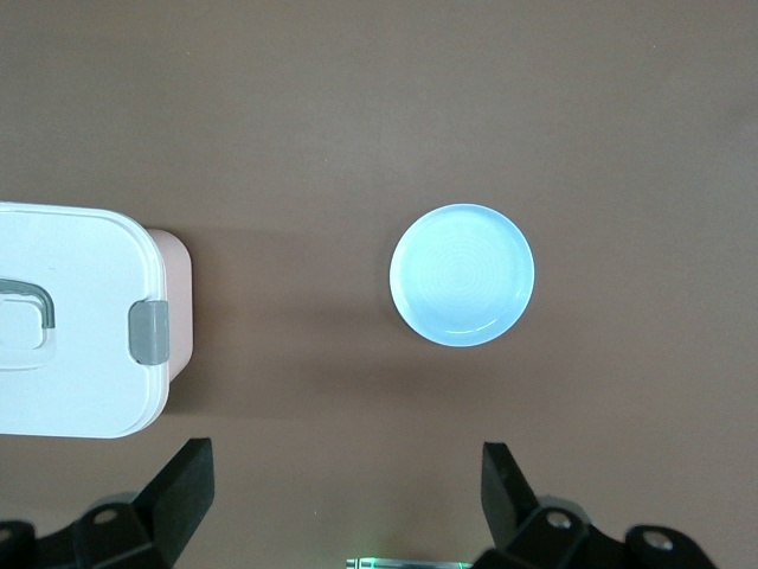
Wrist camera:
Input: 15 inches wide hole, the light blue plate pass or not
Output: Yes.
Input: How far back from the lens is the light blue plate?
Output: 23.5 inches.
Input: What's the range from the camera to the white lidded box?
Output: 18.0 inches.
